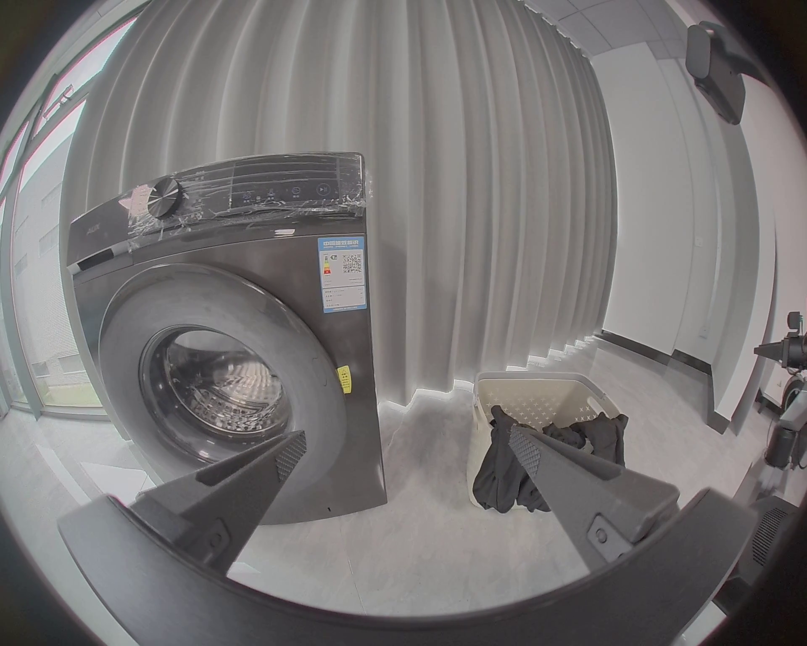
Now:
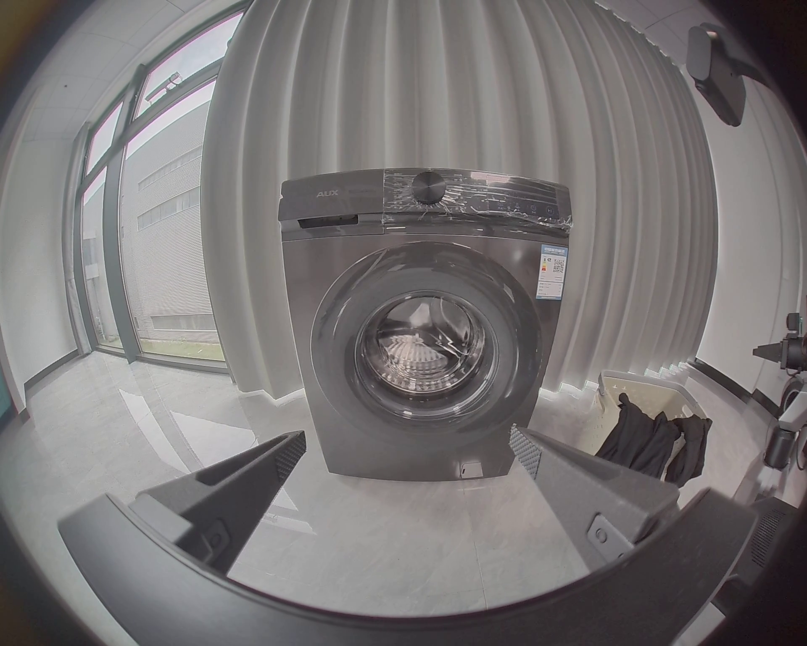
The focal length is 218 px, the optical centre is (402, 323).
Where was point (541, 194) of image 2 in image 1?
[311, 170]
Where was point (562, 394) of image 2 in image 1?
[457, 392]
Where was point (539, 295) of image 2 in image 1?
[328, 308]
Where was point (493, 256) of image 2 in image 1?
[248, 267]
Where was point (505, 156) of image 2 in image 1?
[347, 141]
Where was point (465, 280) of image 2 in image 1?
[208, 307]
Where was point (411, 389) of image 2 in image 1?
[235, 430]
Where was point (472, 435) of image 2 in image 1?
[302, 481]
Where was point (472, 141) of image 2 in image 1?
[316, 130]
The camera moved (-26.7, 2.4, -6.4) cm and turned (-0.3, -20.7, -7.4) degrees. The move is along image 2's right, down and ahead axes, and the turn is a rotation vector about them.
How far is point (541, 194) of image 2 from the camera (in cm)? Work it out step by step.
Same point in image 1: (311, 170)
Lens distortion: too large to triangulate
Estimated depth ≈ 33.8 cm
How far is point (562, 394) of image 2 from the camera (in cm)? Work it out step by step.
Same point in image 1: (457, 392)
Lens distortion: too large to triangulate
Estimated depth ≈ 98.9 cm
